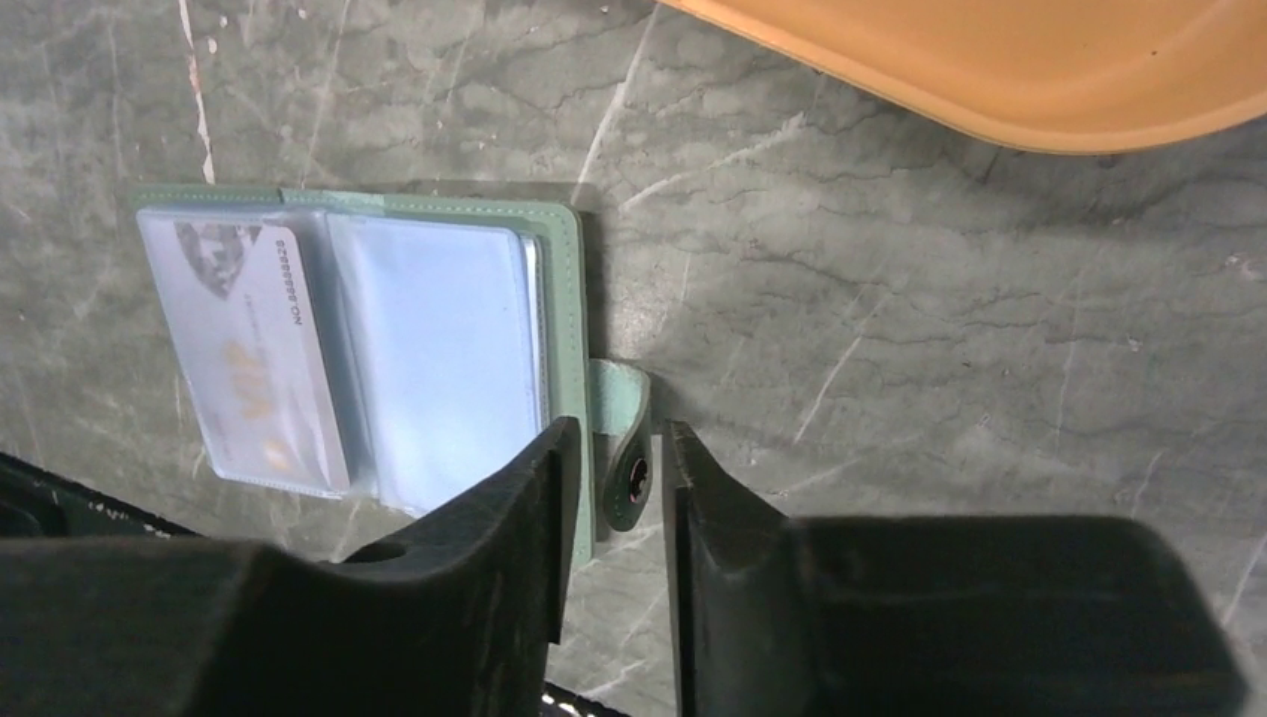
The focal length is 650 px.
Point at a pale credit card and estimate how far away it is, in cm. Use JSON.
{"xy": [226, 262], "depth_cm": 18.6}
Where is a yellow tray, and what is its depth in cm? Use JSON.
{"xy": [1049, 75], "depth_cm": 11.8}
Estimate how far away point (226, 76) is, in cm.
18.5
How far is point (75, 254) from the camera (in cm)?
23.8
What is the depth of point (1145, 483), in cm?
13.7
